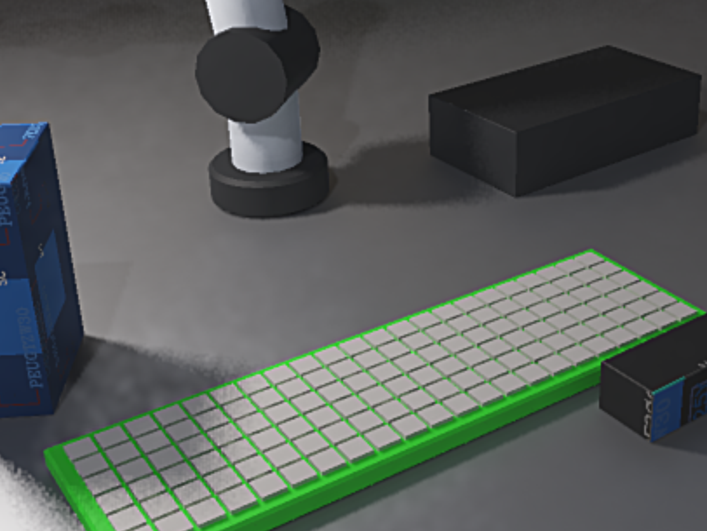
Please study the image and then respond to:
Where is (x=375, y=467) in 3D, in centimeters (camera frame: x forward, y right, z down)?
(67.9, 1.3, 11.6)

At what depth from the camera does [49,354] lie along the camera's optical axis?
2.491 ft

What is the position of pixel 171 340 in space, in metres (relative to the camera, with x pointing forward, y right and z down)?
(0.838, -0.129, 0.053)

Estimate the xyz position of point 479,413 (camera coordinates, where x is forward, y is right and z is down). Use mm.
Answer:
(716, 78, 91)

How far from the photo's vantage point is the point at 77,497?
0.67 metres

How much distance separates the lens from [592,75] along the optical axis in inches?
43.63

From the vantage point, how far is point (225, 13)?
94.5cm

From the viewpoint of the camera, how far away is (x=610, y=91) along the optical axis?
106.7 cm

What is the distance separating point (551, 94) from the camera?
1.07 m

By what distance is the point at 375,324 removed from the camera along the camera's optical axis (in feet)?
2.76

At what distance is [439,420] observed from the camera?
0.71 metres

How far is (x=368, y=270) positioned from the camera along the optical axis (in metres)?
0.91
